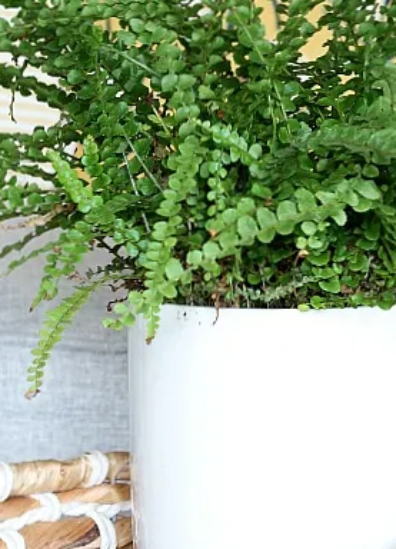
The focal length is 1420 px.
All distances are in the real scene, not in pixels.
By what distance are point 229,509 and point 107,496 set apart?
8.9 inches

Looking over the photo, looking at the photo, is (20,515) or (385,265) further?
(20,515)

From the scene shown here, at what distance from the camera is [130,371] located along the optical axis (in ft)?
2.51

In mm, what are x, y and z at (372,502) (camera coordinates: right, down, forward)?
(87, 113, 711)

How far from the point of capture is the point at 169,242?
629mm

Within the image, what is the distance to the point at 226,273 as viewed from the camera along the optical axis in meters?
0.70

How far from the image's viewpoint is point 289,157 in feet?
2.17

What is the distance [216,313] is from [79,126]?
12 cm

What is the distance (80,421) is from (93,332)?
0.07 m

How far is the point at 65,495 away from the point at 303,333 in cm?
29

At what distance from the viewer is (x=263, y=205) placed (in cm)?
66

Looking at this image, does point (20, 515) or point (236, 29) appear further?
point (20, 515)

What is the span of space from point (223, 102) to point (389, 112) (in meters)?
0.10

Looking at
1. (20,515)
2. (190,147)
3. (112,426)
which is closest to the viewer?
(190,147)

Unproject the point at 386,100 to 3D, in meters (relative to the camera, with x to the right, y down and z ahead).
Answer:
(0.08, -0.08, 0.62)

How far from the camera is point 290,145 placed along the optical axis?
65 cm

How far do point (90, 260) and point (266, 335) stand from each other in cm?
45

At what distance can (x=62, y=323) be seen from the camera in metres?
0.67

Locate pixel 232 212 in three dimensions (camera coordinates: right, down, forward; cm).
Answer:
(2, -3, 62)

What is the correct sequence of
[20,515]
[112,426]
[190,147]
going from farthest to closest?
[112,426] > [20,515] > [190,147]

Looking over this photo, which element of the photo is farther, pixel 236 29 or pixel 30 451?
pixel 30 451

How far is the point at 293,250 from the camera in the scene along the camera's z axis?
2.29 ft

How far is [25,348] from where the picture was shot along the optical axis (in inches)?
42.3
